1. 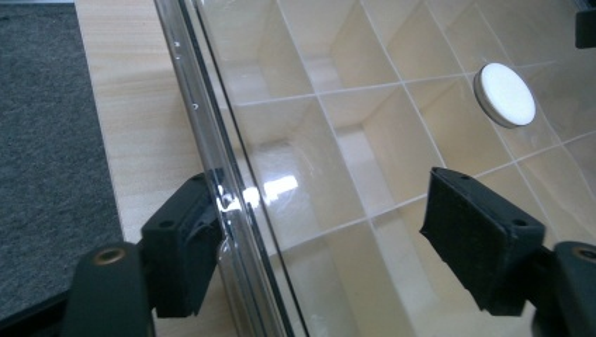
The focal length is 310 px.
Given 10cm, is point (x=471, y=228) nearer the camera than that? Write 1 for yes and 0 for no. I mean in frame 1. 1
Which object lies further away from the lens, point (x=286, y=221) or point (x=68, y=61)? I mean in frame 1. Between point (x=286, y=221) and point (x=68, y=61), the one lying at greater depth is point (x=68, y=61).
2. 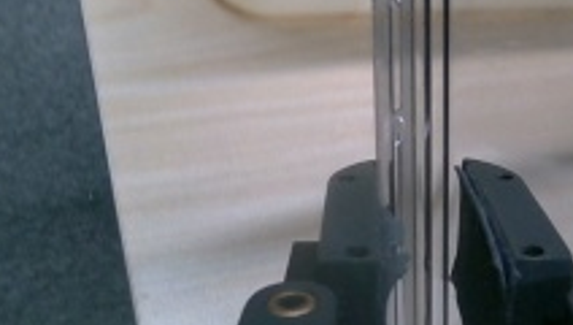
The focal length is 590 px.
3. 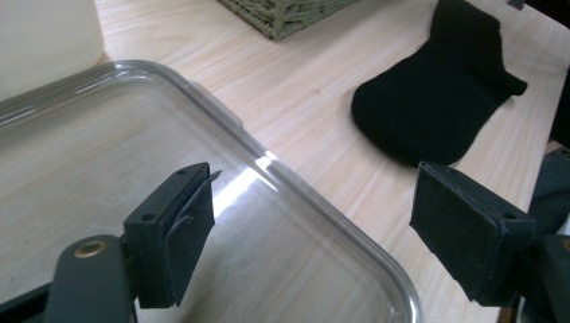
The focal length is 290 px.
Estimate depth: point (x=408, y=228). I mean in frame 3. The camera depth at point (x=408, y=228) is 15.7cm.
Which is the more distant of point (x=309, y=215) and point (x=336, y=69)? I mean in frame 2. As for point (x=309, y=215) and point (x=336, y=69), the farther away is point (x=336, y=69).
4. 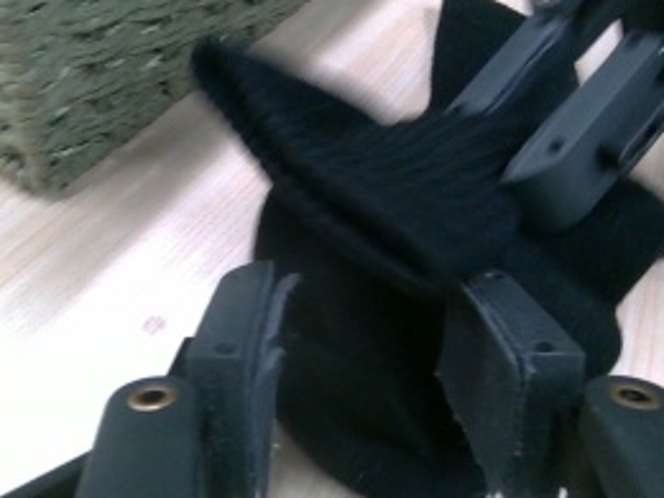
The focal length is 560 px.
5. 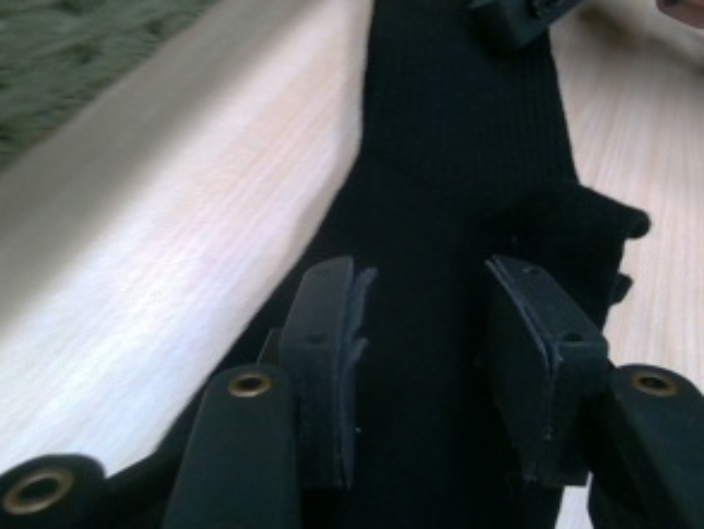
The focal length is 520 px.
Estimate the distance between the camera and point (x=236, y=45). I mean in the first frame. Along the camera's viewing axis, point (x=236, y=45) is 18.1cm out.
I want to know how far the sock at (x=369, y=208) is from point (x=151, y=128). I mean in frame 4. The sock at (x=369, y=208) and point (x=151, y=128) sit about 12.4cm from each other.
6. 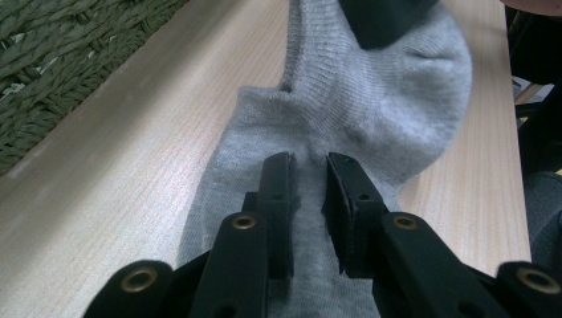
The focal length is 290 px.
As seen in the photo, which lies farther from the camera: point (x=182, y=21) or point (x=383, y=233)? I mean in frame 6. Ranking point (x=182, y=21) and point (x=383, y=233) by depth, the farther comes out as point (x=182, y=21).
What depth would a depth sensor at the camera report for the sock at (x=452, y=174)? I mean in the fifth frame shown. The sock at (x=452, y=174) has a depth from the camera of 16.4cm.
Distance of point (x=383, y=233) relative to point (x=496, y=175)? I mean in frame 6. A straight line from point (x=496, y=175) to point (x=383, y=233) would be 12.1cm long.
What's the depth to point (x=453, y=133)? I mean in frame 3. The z-distance from the camera to point (x=453, y=133) is 20.1cm.
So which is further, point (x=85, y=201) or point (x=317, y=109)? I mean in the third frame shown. Of the two, point (x=85, y=201) and point (x=317, y=109), the farther is point (x=317, y=109).
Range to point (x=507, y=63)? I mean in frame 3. From the lens, point (x=507, y=63) is about 28.5cm away.
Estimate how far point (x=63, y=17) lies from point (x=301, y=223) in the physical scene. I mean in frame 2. The 3D distance between point (x=301, y=223) and point (x=63, y=17) comes to 99.6cm.
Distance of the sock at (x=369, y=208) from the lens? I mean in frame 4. The distance between the camera and the sock at (x=369, y=208) comes out to 9.3cm.
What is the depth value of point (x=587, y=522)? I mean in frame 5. The camera is separated from point (x=587, y=522) by 11.6cm.
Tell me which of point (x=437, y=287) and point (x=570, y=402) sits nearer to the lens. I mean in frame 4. Out of point (x=437, y=287) and point (x=570, y=402), closest to the camera is point (x=570, y=402).
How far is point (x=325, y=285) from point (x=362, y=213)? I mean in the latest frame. The distance separating point (x=325, y=285) and point (x=362, y=213) is roughly 2.8cm.
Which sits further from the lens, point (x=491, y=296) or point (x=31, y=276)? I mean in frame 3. For point (x=31, y=276) versus point (x=491, y=296), the deeper object is point (x=31, y=276).
